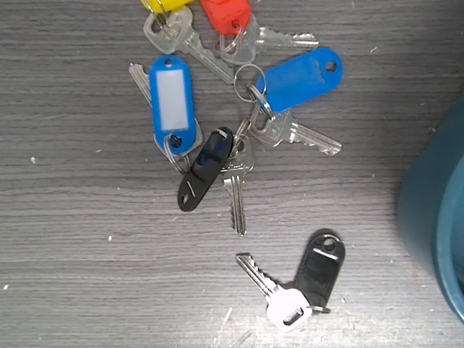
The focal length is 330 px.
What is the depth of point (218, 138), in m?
0.170
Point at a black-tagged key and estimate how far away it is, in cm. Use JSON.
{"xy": [210, 162], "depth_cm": 17.1}
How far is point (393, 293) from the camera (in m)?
0.195
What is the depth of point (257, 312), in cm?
19.6
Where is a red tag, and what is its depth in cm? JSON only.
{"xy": [226, 6], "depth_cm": 16.9}
